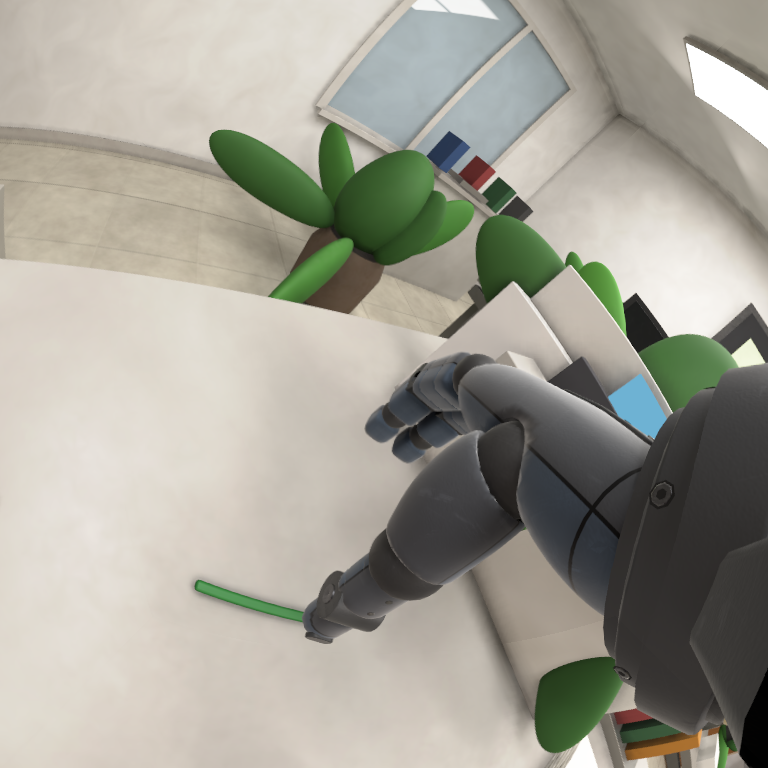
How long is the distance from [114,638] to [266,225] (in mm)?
2618

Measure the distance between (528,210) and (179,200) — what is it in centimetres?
313.1

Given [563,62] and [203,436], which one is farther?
[563,62]

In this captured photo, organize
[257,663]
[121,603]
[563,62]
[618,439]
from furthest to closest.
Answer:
[563,62]
[257,663]
[121,603]
[618,439]

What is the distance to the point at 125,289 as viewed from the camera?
1.197 feet

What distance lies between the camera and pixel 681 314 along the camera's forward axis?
2422 millimetres

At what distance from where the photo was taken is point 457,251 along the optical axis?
10.006ft

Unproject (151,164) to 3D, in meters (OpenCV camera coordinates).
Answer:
(-1.787, -1.687, 1.826)

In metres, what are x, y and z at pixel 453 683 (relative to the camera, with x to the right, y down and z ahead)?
(0.092, 0.396, 0.325)

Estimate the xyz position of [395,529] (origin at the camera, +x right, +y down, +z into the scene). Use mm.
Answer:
(3, 36, 79)

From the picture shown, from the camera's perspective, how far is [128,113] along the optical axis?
4.737 ft

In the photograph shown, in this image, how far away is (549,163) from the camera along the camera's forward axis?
322.5 cm

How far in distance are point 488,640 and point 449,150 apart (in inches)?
113.08

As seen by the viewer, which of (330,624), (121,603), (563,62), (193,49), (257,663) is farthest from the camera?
(563,62)

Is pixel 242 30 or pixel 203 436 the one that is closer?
pixel 203 436

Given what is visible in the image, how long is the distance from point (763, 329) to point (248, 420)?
152.68 inches

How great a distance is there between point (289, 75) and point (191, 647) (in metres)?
3.025

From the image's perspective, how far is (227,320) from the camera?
45.9 cm

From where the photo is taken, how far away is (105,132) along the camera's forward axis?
4.780 ft

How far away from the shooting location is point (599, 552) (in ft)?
0.137

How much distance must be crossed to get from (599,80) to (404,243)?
351.3 centimetres

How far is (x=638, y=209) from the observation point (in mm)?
2670
